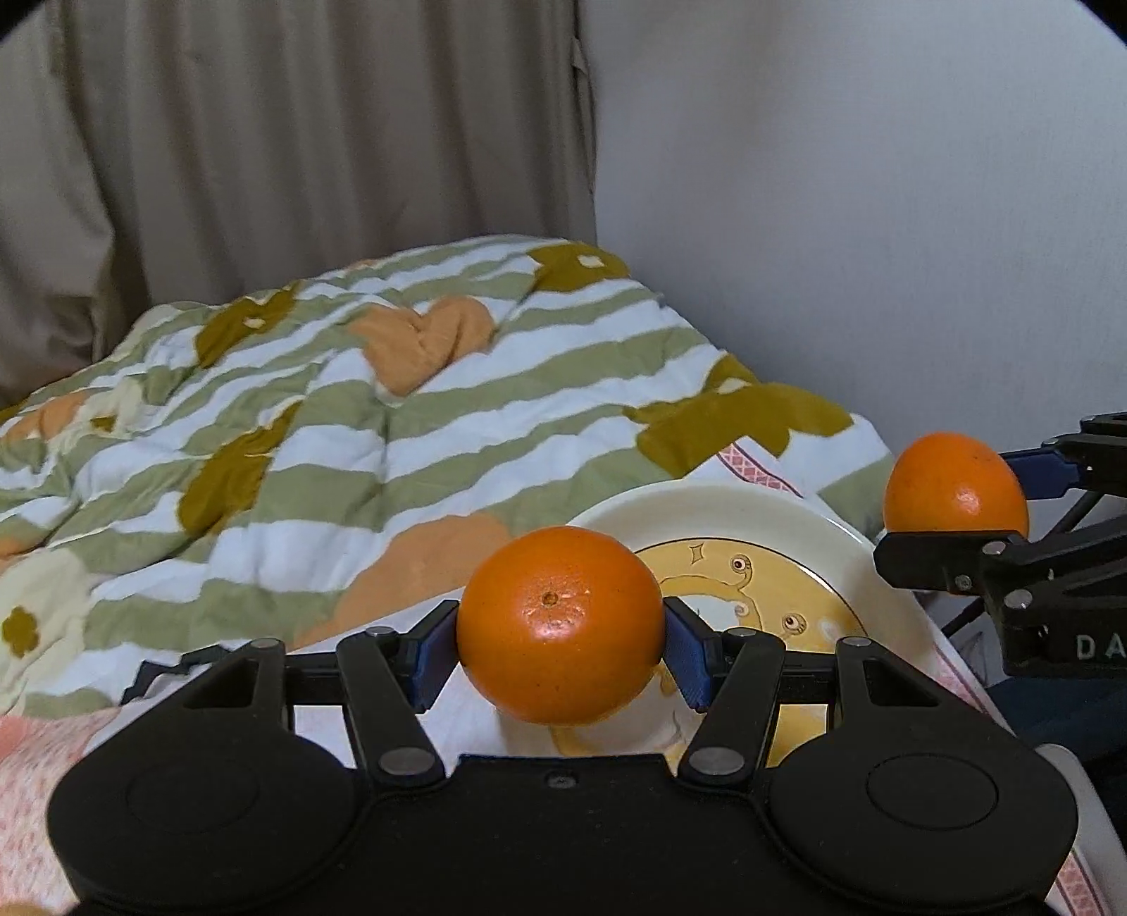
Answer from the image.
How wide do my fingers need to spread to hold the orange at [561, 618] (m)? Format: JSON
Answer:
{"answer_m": 0.054}
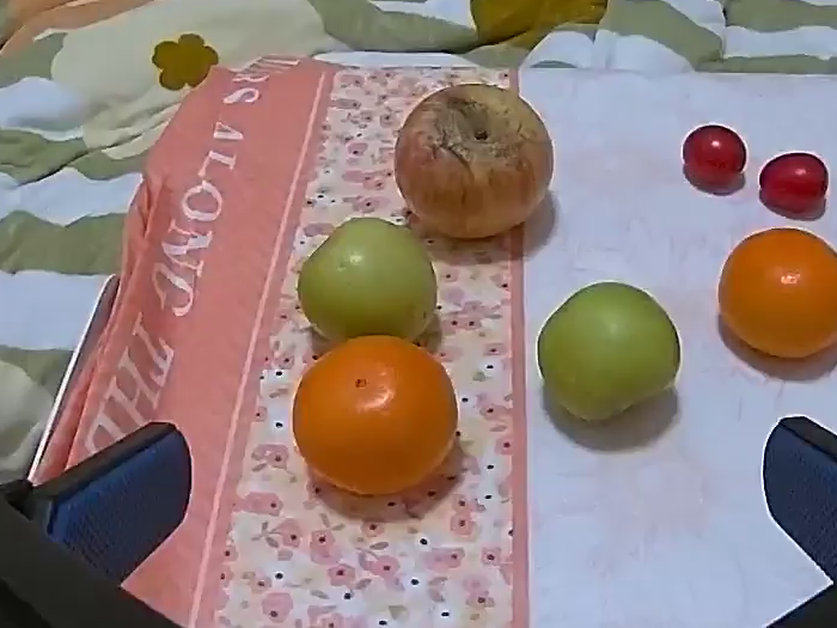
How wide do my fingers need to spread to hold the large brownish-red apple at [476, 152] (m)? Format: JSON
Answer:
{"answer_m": 0.070}
